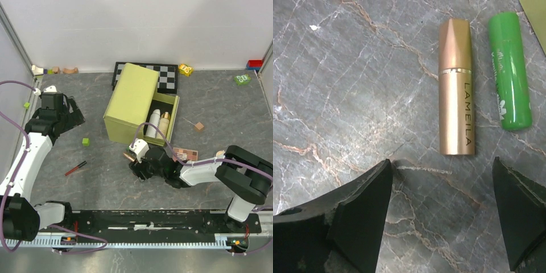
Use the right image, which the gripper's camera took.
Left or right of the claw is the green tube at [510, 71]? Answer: Right.
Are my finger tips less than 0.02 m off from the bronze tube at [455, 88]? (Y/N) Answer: N.
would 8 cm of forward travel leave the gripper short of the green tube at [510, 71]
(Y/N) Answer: N.
